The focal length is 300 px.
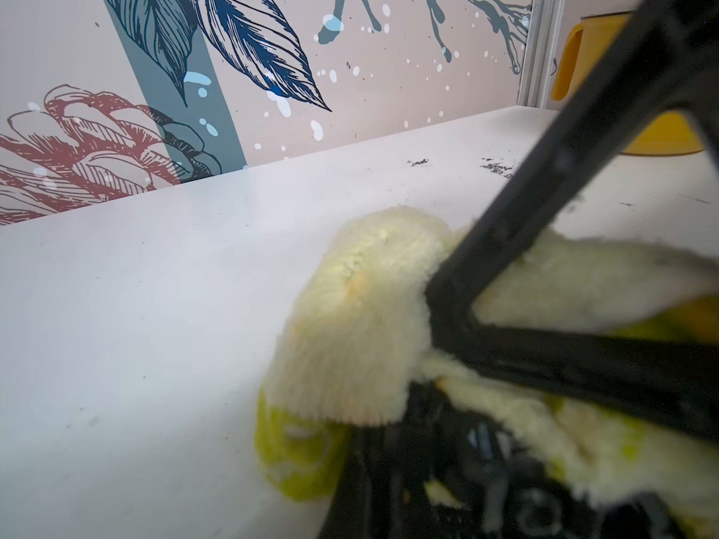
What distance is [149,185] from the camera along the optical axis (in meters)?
0.410

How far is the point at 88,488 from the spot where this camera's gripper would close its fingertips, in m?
0.115

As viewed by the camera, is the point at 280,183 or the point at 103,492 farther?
the point at 280,183

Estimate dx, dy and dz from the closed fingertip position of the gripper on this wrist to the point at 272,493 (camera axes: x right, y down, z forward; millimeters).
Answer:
(-37, 26, 15)

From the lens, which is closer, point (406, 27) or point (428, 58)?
point (406, 27)

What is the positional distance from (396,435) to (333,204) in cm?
24.8

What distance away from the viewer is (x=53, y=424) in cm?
14.6

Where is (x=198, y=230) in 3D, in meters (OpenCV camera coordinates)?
(-0.146, -0.034, 0.285)

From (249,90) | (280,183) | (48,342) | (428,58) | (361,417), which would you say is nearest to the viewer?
(361,417)

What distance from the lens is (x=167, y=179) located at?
0.416 metres

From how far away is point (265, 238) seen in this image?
0.845 ft

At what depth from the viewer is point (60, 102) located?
345 mm

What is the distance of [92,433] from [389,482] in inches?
5.59

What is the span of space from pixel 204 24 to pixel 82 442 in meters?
0.420

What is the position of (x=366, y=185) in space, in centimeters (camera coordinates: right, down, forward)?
(0.8, -8.6, 32.7)

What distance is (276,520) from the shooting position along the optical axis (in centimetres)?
10.5

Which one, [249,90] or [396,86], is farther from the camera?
[396,86]

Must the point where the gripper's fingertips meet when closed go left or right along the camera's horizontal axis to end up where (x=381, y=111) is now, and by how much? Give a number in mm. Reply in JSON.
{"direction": "right", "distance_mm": 33}

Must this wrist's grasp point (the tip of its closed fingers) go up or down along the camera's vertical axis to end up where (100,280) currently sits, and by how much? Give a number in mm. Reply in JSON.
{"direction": "up", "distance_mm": 41}

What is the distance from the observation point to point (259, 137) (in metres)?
0.443

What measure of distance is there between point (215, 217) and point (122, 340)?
0.148m

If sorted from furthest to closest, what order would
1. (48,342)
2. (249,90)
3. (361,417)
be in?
(249,90)
(48,342)
(361,417)

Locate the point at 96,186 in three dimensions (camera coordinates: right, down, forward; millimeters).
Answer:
(-320, -96, 388)

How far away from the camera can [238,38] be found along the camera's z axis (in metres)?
0.387

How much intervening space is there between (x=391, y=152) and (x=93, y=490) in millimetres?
397

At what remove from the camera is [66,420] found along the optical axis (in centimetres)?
14.6

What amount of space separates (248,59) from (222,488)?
44.8 cm
